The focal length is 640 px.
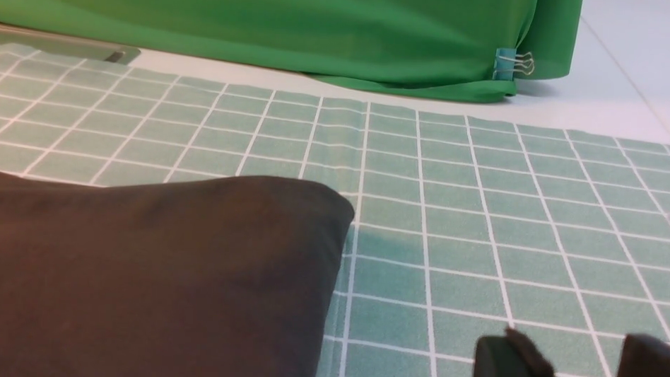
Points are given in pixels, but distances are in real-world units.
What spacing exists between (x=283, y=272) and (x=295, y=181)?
0.098 metres

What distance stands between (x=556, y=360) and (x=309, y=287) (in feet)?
0.473

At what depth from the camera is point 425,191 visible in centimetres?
50.4

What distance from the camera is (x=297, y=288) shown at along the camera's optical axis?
347mm

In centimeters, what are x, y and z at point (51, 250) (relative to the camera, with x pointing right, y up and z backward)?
(-16.8, -3.7, -38.0)

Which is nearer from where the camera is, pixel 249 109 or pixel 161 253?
pixel 161 253

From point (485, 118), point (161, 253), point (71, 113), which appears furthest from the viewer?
point (485, 118)

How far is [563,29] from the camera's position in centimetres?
67.9

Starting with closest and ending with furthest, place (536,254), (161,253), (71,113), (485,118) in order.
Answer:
1. (161,253)
2. (536,254)
3. (71,113)
4. (485,118)

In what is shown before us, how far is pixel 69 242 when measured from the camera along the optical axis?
0.390 m

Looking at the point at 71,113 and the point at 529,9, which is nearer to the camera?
the point at 71,113

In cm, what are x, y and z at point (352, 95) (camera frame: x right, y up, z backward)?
(1.7, 9.3, -65.1)

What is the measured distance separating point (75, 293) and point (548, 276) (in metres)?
0.294

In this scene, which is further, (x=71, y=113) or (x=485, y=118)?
(x=485, y=118)

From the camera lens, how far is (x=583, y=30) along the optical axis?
0.950m

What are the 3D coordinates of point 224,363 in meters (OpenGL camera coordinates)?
(-0.053, -0.084, -0.304)

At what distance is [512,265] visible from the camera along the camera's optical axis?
1.414 feet

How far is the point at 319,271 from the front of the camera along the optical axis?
0.361m

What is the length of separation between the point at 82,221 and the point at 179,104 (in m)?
0.203

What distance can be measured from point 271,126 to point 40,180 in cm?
19.8

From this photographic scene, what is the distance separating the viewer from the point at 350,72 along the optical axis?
0.685 m

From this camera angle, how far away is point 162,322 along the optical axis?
12.82 inches

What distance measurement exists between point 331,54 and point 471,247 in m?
0.318
